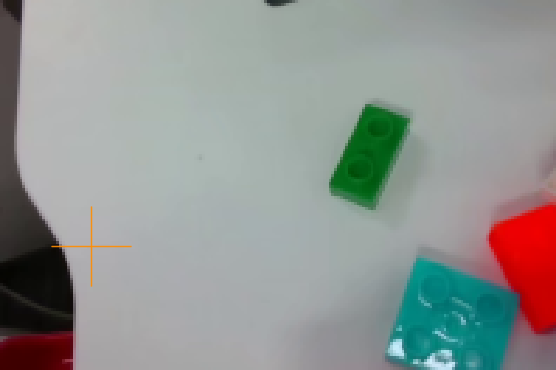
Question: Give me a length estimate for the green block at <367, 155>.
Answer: 3.3cm

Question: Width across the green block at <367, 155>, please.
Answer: 1.6cm

